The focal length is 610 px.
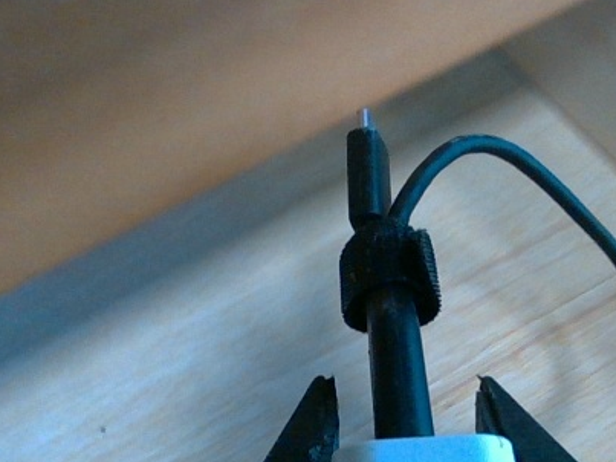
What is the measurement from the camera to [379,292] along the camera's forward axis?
102 mm

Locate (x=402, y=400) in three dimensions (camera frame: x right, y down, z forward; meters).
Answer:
(0.014, 0.025, 0.087)

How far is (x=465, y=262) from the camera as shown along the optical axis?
11.00 inches

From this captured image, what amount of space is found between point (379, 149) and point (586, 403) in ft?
0.56

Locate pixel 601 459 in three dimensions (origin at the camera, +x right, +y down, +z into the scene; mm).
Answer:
(116, 90, 227)

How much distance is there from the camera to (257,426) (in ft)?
0.79

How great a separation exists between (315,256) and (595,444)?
14.2cm

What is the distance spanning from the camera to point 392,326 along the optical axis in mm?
96

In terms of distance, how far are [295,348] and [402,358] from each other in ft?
0.56

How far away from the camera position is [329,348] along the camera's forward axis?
0.26 metres

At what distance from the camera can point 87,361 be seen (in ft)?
0.86

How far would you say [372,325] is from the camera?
0.325ft

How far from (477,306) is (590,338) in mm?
50

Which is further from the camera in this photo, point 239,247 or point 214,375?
point 239,247

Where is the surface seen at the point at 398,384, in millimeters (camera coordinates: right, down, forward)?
(13, 23, 89)

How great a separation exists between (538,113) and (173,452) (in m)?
0.25

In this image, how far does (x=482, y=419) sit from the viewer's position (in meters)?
0.09

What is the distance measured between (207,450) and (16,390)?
0.09 metres

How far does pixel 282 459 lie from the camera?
7.8cm
